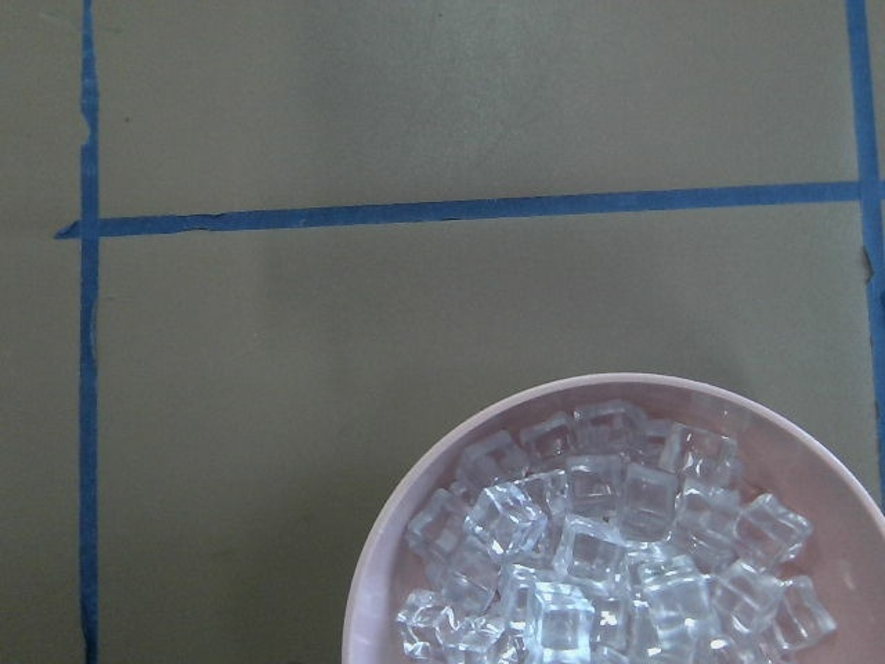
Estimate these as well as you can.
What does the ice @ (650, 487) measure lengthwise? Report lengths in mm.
Looks like 29 millimetres.

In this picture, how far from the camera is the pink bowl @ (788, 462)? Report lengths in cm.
Close to 24.6 centimetres.

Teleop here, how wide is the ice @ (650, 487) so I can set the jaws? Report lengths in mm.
About 20 millimetres.

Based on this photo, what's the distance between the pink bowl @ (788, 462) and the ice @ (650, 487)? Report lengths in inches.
I'd say 2.1 inches.

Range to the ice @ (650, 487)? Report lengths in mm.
About 266 millimetres from the camera.

